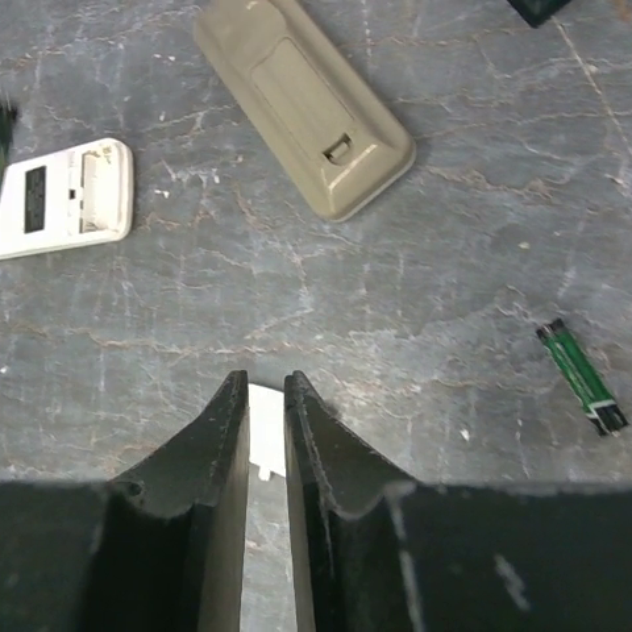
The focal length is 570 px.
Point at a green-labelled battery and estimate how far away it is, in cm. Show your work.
Location: (598, 404)
Endpoints: (549, 323), (614, 431)
Apparent size = sqrt((614 - 549)**2 + (431 - 323)**2) = 126 px
True size ~ 4.2 cm
Depth = focal length * true size / apparent size = 570 * 4.2 / 126 = 19.0 cm
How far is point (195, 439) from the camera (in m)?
0.10
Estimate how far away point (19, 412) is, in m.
0.34
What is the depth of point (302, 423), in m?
0.10
